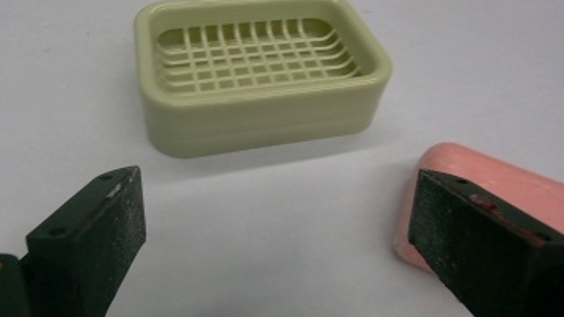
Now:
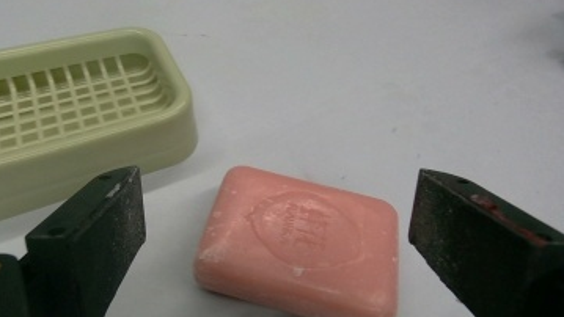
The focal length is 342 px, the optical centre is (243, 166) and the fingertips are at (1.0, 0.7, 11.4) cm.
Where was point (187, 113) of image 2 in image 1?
[381, 85]
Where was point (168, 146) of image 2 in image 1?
[351, 114]
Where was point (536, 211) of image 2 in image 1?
out of view
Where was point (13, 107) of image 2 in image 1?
[206, 54]
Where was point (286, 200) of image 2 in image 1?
[510, 185]
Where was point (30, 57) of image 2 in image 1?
[224, 9]
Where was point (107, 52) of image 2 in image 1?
[292, 14]
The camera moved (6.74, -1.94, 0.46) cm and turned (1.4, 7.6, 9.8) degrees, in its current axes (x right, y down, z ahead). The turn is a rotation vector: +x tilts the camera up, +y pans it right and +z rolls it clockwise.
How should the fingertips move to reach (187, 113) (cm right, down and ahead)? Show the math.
In image 1: (381, 85)
Lens distortion: small
Without the rotation = (381, 85) rotated by (-1.4, -7.6, -9.8) degrees = (316, 79)
Parallax in x = 316 - 187 = 129 px
Pixels from centre = 316 - 243 = 73 px
Depth = (focal length * move right - pixels from centre * move ahead) / parallax = (342 * 6.74 - 73 * 0.46) / 129 = (2305.08 - 33.58) / 129 = 2271.5 / 129 = 17.6 cm
Right of the camera = (x - centre x) * depth / focal length = (187 - 243) * 17.6 / 342 = -2.9 cm
Down from the camera = (y - centre y) * depth / focal length = (113 - 166) * 17.6 / 342 = -2.7 cm
From the fingertips = (right, down, depth) - fingertips = (-2.9, -2.7, 17.6) - (1.0, 0.7, 11.4) = (-3.9, -3.4, 6.2) cm
Is that point where the fingertips would close? no
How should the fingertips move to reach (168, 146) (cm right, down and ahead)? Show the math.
In image 1: (351, 114)
Lens distortion: small
Without the rotation = (351, 114) rotated by (-1.4, -7.6, -9.8) degrees = (294, 111)
Parallax in x = 294 - 168 = 126 px
Pixels from centre = 294 - 243 = 51 px
Depth = (focal length * move right - pixels from centre * move ahead) / parallax = (342 * 6.74 - 51 * 0.46) / 126 = (2305.08 - 23.46) / 126 = 2281.62 / 126 = 18.1 cm
Right of the camera = (x - centre x) * depth / focal length = (168 - 243) * 18.1 / 342 = -4.0 cm
Down from the camera = (y - centre y) * depth / focal length = (146 - 166) * 18.1 / 342 = -1.1 cm
From the fingertips = (right, down, depth) - fingertips = (-4.0, -1.1, 18.1) - (1.0, 0.7, 11.4) = (-5.0, -1.8, 6.7) cm
Is that point where the fingertips would close? no
